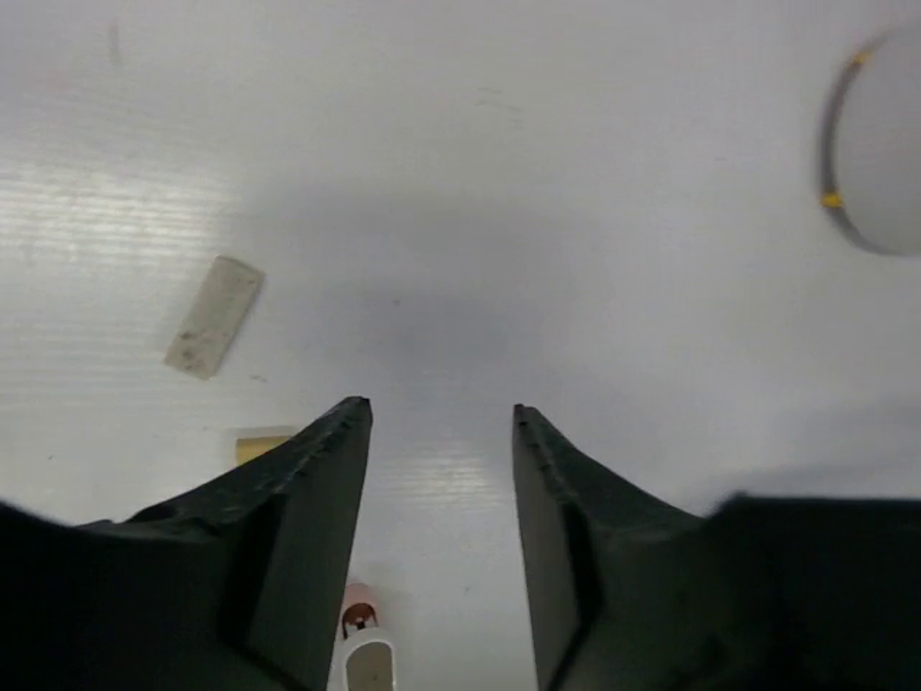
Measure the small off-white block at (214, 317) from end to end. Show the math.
Real size ≈ 5.6 cm
Endpoints: (187, 371), (242, 263)
Size in the image = √((242 − 187)² + (371 − 263)²) = 121 px
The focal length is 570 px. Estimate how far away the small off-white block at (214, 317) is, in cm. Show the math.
Depth = focal length × real size / size in the image = 570 × 5.6 / 121 = 26.4 cm
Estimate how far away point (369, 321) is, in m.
0.287
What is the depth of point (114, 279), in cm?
24.4
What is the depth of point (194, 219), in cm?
25.1
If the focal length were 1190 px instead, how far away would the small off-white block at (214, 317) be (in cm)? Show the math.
Depth = focal length × real size / size in the image = 1190 × 5.6 / 121 = 55.1 cm
